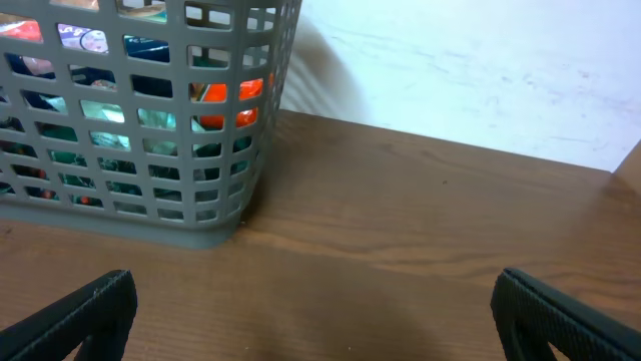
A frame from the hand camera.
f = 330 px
1. Is the white wall seen at (481, 70) nearer to the point the photo was taken from than point (228, 53)? True or false?
false
2. Is point (533, 232) nearer to the point the photo was taken from than point (508, 66)? True or false?
true
3. Is point (561, 148) nearer to the point the photo was taken from than point (166, 341)? True or false?
false
4. Is point (536, 336) nearer to the point the photo was taken from than point (268, 105)? True or false?
true
5. Please give distance of point (166, 341) from the white wall seen at (481, 70). No need to be exact.
0.58 meters
6. Point (533, 232) to point (536, 336), how far? No need to be exact.
0.42 meters
